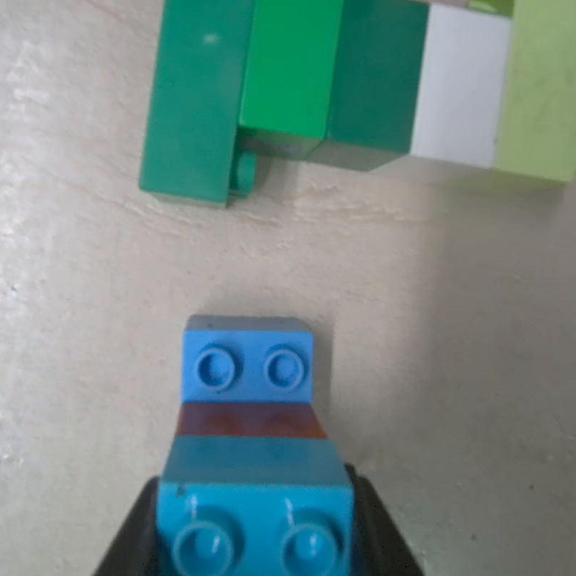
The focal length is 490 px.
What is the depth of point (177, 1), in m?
0.10
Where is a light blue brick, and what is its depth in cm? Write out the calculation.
Position in the image: (254, 504)
Opposite edges: (160, 555), (350, 559)
Size in pixels = √((350 − 160)² + (559 − 555)²) = 190 px
True size ≈ 2.8 cm
Depth = focal length × true size / size in pixels = 490 × 2.8 / 190 = 7.2 cm
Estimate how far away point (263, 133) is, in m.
0.10
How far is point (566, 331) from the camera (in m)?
0.13
